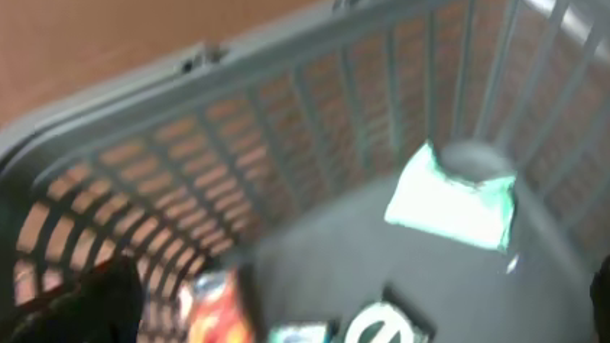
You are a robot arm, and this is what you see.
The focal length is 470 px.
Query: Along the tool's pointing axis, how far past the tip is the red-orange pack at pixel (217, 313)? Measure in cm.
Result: 22.8 cm.
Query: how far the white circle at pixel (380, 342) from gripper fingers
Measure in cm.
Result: 35.2 cm.
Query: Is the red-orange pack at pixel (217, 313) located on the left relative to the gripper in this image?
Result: Yes.
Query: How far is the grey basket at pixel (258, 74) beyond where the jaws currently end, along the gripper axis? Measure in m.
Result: 0.222 m.
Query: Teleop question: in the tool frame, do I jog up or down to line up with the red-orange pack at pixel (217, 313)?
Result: Down.
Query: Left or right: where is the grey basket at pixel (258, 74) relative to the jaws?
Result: Left.
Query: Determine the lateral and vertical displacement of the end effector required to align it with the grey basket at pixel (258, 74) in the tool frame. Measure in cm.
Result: Left 6.8 cm, down 3.9 cm.
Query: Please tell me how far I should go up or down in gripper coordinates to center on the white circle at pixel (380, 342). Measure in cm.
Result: Down 28.3 cm.
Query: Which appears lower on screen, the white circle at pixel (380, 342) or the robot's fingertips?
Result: The white circle at pixel (380, 342).
